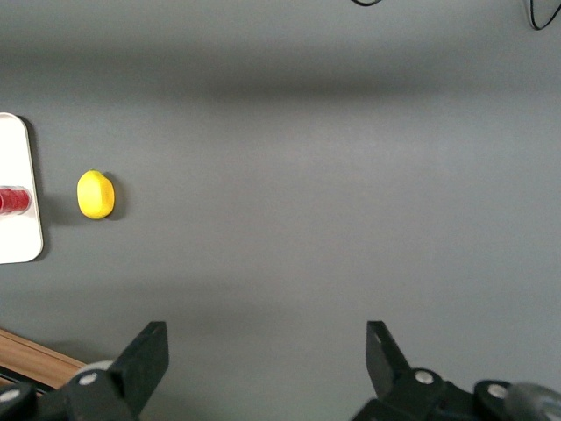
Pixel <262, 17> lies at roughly 55.0 centimetres from the camera.
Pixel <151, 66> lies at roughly 55.7 centimetres from the camera.
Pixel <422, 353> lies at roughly 63.3 centimetres from the camera.
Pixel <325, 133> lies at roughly 57.4 centimetres from the camera.
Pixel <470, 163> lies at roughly 58.5 centimetres from the camera.
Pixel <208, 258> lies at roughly 59.7 centimetres from the camera.
